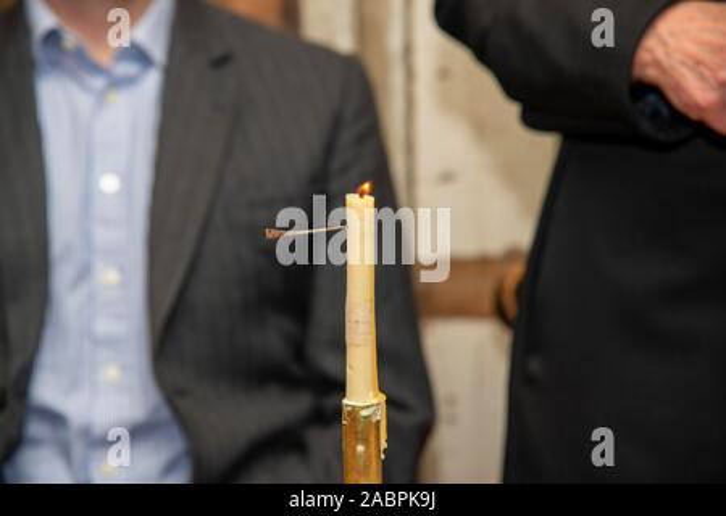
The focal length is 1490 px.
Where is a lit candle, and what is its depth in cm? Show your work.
Position in the image: (362, 297)
Edges: (362, 186), (362, 402)
Size in pixels = 402 - 186 = 216 px
True size ~ 14.6 cm
Distance = focal length * true size / size in pixels = 1490 * 14.6 / 216 = 100.7 cm
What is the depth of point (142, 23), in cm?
177.1
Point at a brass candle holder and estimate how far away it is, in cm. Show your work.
Position in the image: (363, 441)
Edges: (362, 482), (365, 403)
Size in pixels = sqrt((365 - 362)**2 + (482 - 403)**2) = 79 px
True size ~ 5.4 cm
Distance = focal length * true size / size in pixels = 1490 * 5.4 / 79 = 101.8 cm
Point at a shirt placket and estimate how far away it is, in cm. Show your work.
Position in the image: (108, 268)
Edges: (105, 481), (108, 74)
Size in pixels = sqrt((108 - 105)**2 + (481 - 74)**2) = 407 px
True size ~ 46.4 cm
Distance = focal length * true size / size in pixels = 1490 * 46.4 / 407 = 169.9 cm
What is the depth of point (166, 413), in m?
1.697
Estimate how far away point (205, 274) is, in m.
1.694
